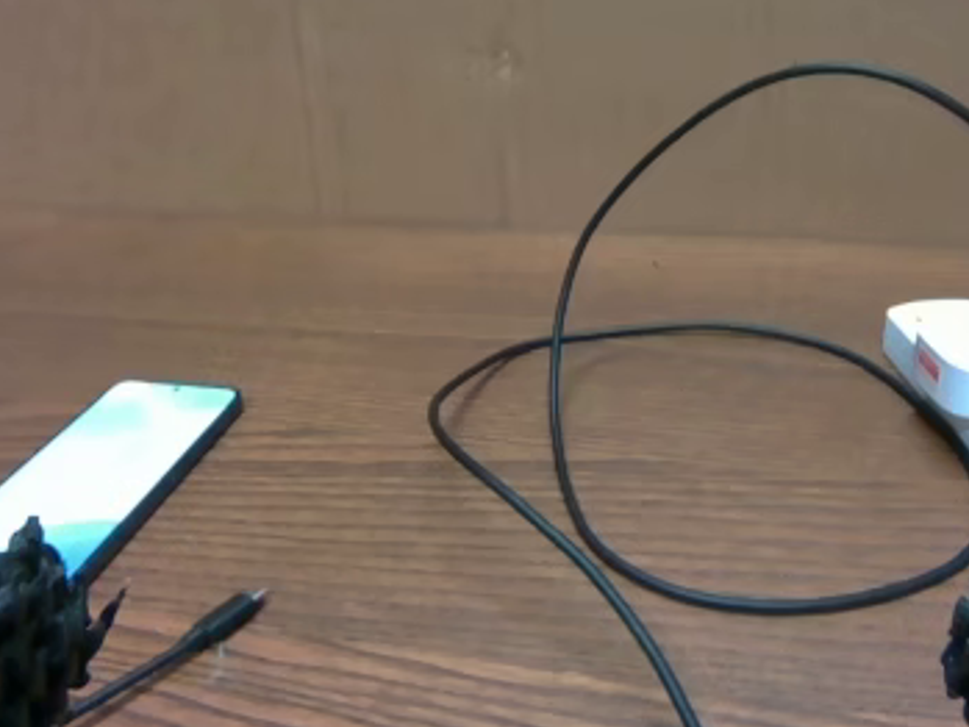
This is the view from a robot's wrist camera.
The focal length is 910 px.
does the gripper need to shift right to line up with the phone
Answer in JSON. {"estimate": false}
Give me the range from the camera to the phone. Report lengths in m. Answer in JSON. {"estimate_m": 0.404}
